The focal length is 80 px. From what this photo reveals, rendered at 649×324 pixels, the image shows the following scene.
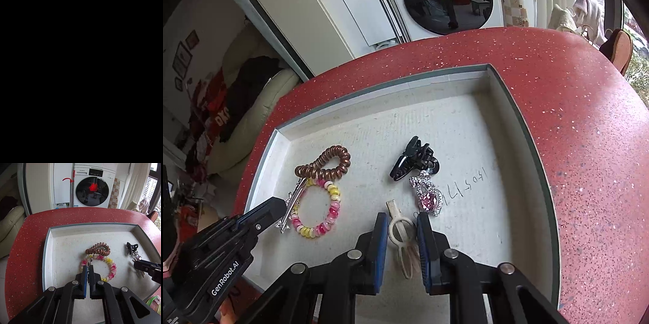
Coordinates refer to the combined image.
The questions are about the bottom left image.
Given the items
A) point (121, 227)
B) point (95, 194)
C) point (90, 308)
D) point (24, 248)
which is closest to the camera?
point (90, 308)

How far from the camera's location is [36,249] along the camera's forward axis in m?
0.183

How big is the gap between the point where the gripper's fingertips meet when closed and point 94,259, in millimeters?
37

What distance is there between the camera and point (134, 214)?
0.350 meters

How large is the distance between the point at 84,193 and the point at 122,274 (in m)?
1.119

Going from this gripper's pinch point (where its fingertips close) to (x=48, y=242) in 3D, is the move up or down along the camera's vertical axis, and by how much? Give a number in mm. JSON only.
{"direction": "up", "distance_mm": 46}

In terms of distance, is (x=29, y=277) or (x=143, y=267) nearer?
(x=143, y=267)

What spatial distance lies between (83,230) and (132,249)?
5.58 inches

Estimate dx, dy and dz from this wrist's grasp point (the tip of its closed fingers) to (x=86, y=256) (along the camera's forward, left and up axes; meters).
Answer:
(0.041, 0.000, 0.014)

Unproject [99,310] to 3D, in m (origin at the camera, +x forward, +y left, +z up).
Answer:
(0.094, -0.030, -0.119)

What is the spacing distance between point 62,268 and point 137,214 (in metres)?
0.512

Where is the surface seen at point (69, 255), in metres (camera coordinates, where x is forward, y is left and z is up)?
(0.169, 0.024, -0.028)

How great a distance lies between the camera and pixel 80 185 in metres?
0.826

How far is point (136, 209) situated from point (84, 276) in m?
0.886

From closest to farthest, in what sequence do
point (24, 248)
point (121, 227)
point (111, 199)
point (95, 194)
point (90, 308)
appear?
point (90, 308)
point (24, 248)
point (121, 227)
point (95, 194)
point (111, 199)

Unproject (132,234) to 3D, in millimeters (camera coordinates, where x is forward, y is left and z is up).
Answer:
(223, -180, 34)

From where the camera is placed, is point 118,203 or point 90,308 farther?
point 118,203

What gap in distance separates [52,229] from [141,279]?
0.829ft

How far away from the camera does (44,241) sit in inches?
7.91

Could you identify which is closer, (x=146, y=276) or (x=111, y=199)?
(x=146, y=276)

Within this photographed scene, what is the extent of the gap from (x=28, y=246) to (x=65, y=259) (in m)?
0.126

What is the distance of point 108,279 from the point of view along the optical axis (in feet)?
0.431

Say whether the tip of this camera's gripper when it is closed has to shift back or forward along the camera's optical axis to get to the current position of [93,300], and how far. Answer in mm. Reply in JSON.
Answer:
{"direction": "back", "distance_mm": 20}

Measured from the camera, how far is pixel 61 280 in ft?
0.435

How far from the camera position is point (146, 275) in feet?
0.418

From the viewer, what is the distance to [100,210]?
0.328m

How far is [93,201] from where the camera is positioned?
1046 millimetres
